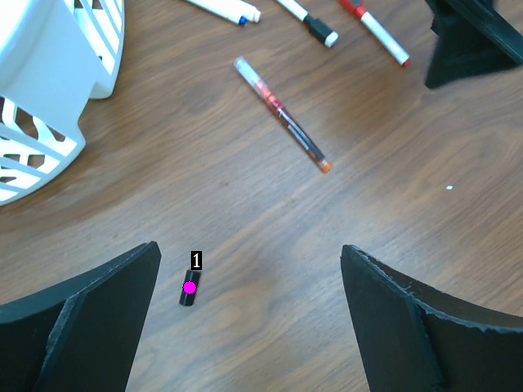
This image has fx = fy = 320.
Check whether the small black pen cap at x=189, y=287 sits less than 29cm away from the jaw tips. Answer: Yes
